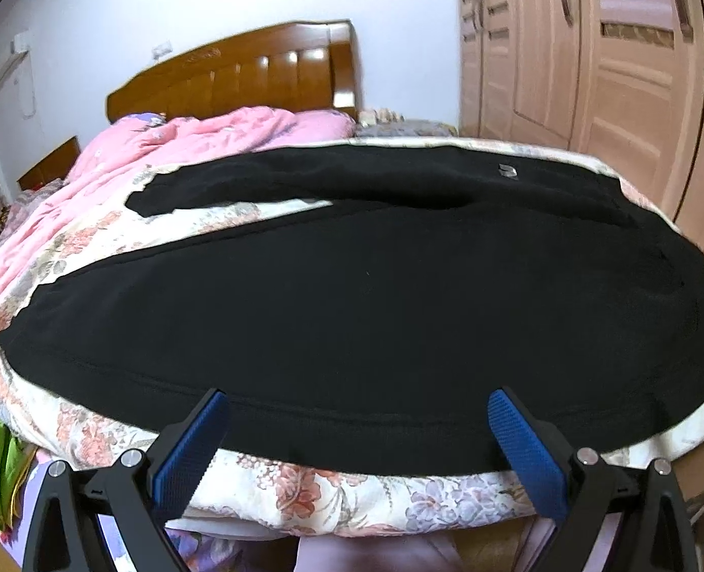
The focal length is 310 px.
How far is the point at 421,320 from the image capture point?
20.1 centimetres

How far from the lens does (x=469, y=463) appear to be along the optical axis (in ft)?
0.446

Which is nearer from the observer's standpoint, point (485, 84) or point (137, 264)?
point (137, 264)

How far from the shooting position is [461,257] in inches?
9.50

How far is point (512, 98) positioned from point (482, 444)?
4.019 feet

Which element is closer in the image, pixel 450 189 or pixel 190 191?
pixel 450 189

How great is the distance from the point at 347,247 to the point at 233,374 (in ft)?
0.461

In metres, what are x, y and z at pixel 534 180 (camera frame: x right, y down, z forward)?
(0.243, -0.146, 0.353)

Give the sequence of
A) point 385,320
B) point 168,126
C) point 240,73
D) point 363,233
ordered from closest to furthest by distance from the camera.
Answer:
point 385,320 < point 363,233 < point 168,126 < point 240,73

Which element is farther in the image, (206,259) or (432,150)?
(432,150)

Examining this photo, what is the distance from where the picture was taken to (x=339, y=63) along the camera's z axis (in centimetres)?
142.8

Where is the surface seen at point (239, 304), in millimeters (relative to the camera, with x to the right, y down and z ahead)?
(-86, 13, 229)

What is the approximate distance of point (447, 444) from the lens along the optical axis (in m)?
0.143

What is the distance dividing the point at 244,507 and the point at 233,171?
16.80 inches

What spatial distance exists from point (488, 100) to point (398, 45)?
70.5 cm

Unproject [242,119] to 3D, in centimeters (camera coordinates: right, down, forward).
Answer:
(-53.7, -81.9, 130.6)

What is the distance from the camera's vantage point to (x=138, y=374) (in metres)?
0.186

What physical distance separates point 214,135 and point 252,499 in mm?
1318

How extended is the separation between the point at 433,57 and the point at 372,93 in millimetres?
440

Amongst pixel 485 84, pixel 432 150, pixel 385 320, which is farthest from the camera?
pixel 485 84

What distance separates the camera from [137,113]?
5.039 ft

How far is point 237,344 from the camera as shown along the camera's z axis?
201mm

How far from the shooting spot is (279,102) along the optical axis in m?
1.515
